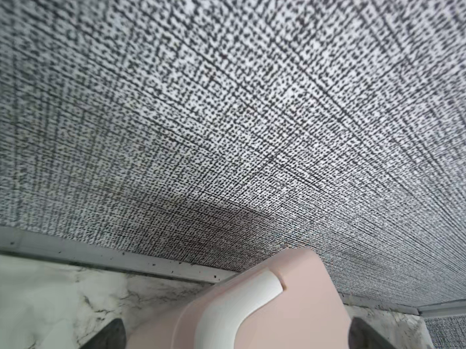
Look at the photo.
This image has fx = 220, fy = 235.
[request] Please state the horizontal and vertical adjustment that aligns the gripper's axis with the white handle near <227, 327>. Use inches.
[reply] Move the gripper 0.1 inches left and 1.1 inches down.
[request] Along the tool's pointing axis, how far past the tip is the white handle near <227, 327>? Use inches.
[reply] Close to 0.8 inches.
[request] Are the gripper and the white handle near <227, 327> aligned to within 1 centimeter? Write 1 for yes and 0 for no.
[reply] 0
